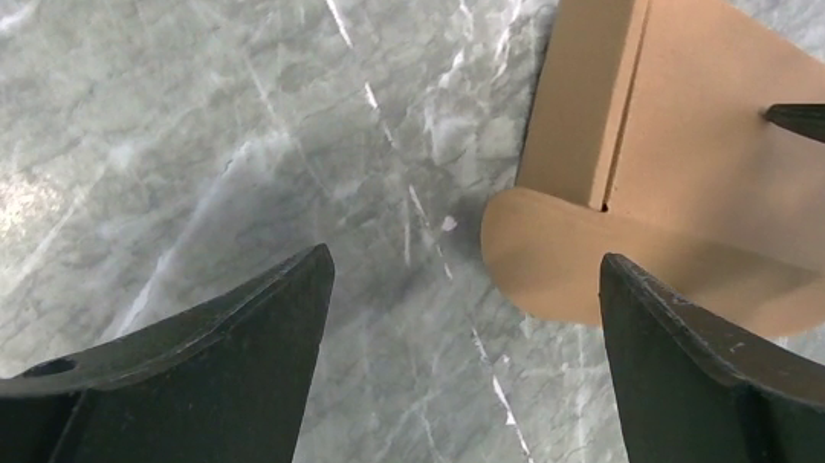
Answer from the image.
(1) If the hand sits mid-frame, which side of it, left or right, has more room to spare because of the box at pixel <653, 162>? Answer in JSON.
Solution: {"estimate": "left"}
(2) Poking the box at pixel <653, 162> so it moves away from the image's vertical centre line: left or right side? Answer in JSON.
Solution: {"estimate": "left"}
